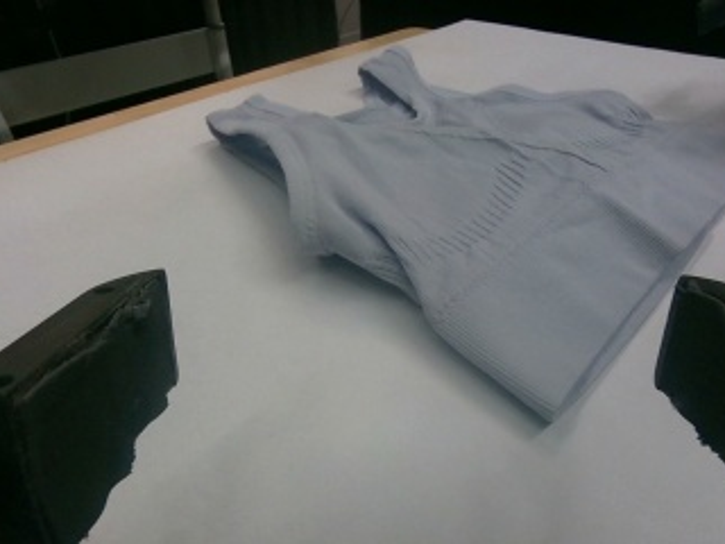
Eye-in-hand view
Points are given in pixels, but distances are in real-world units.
Checking: how far is the point at x=91, y=96 from the point at x=556, y=211?
Close to 177.7 cm.
Could you estimate how far the point at x=94, y=41 is from the camera?
The camera is 154.3 cm from the point at x=94, y=41.
Need depth of the point at x=508, y=164 from the camera.
Looks like 27.7 cm.
quick q: the point at x=91, y=96 farther from cam than the point at x=205, y=277?
yes
Quick one: depth of the point at x=624, y=289?
I'd say 22.3 cm.
Which object has the greater depth, the point at x=282, y=189 or the point at x=556, y=211?
Probably the point at x=282, y=189.
How far is the point at x=205, y=277 to the point at x=282, y=189?
About 9.7 cm.
